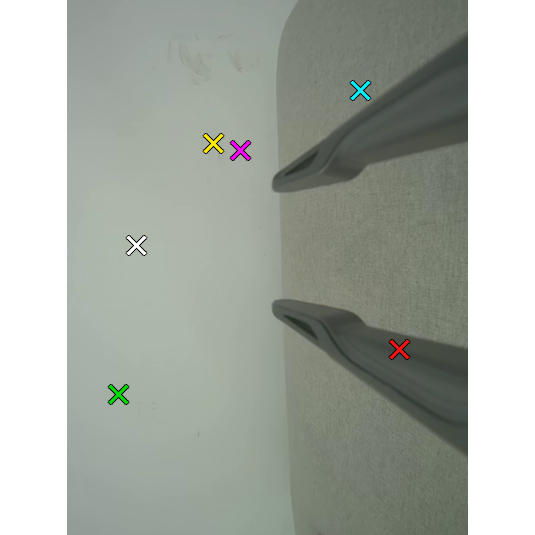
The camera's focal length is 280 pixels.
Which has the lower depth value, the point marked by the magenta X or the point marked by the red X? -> The point marked by the red X, I think.
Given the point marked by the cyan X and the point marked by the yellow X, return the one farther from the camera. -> The point marked by the yellow X, by depth.
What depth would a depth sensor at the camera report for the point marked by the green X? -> The point marked by the green X sits about 58.0cm away.
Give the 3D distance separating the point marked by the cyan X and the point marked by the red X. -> ~30.4cm
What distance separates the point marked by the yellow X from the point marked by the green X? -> My estimate is 57.2cm.
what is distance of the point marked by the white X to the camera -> Its depth is about 54.7cm.
